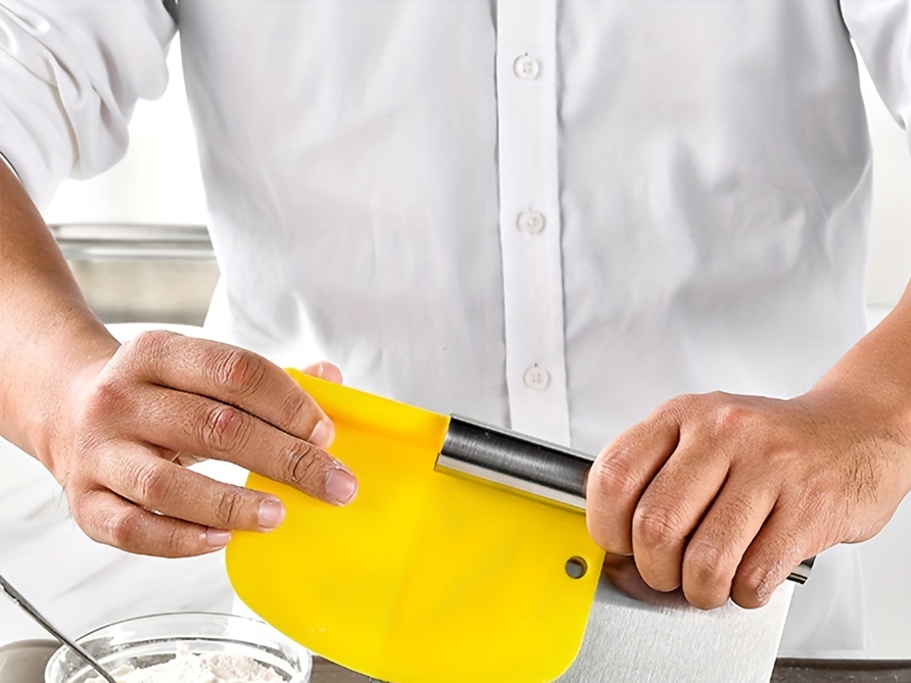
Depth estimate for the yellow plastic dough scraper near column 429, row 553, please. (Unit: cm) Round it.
81 cm
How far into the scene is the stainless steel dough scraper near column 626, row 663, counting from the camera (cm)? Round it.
84 cm
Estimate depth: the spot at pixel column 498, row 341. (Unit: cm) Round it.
102 cm
